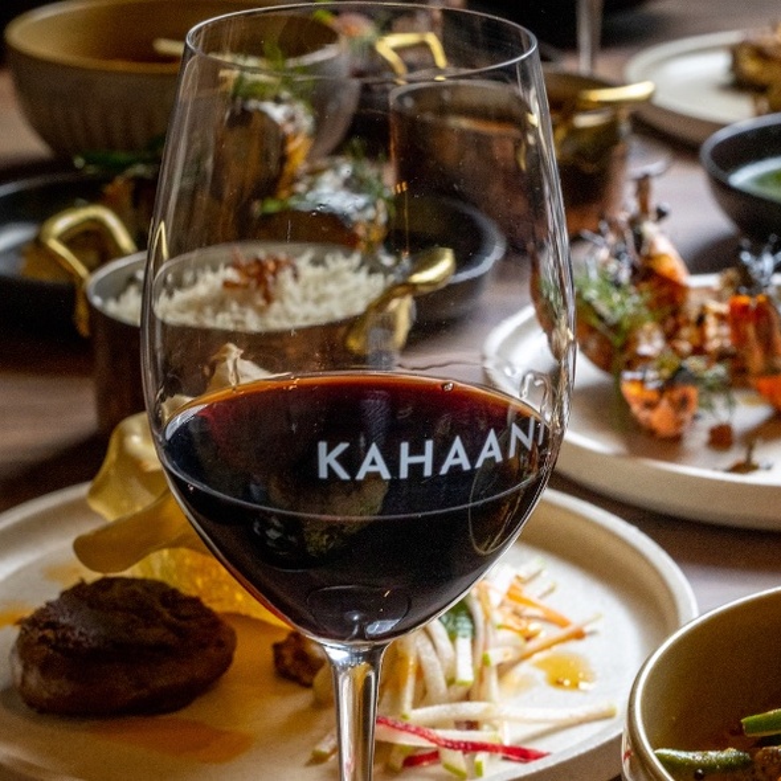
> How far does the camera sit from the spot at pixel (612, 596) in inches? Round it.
32 inches
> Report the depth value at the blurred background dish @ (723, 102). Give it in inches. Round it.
60 inches
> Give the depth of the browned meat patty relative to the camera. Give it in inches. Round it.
29 inches
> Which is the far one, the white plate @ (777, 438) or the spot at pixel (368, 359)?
the white plate @ (777, 438)
